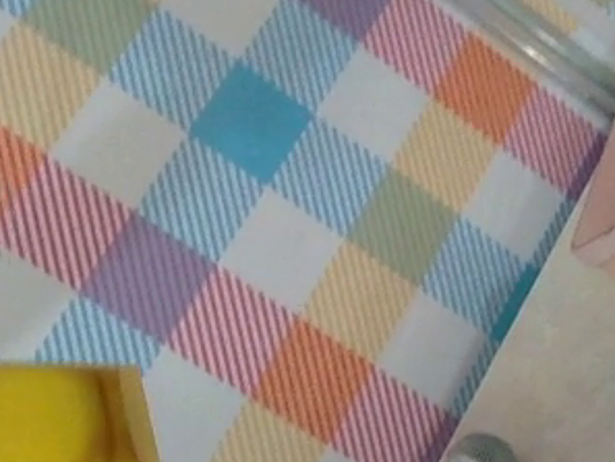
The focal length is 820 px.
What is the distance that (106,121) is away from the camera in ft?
2.48

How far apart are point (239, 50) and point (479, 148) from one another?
25.9cm

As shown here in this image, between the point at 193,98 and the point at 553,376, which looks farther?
the point at 193,98

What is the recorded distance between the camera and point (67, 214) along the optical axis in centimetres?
73.2

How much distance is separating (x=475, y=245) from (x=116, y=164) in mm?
354

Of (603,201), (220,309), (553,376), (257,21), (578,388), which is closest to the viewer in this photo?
(603,201)

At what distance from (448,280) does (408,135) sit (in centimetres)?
15.0

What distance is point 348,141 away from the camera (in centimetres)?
80.5

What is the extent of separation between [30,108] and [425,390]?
0.44m

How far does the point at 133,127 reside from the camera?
2.495 ft

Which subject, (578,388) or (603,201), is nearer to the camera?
(603,201)

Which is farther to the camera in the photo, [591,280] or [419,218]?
[419,218]

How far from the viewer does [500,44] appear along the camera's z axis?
2.826 ft

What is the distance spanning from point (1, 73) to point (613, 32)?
22.67 inches

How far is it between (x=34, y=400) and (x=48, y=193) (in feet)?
2.12

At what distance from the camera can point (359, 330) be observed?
77.1 cm

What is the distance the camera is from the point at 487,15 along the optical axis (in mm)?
847

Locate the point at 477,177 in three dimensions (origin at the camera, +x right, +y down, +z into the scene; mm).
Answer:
(175, -54, 830)

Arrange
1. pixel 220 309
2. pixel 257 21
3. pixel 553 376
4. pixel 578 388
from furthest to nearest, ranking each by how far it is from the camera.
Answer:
1. pixel 257 21
2. pixel 220 309
3. pixel 553 376
4. pixel 578 388

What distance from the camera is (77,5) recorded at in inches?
30.36

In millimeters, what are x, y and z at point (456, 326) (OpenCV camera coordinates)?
(148, 95, 794)

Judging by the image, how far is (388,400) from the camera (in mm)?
764

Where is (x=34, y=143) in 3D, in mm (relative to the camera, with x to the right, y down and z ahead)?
(-238, -75, 738)
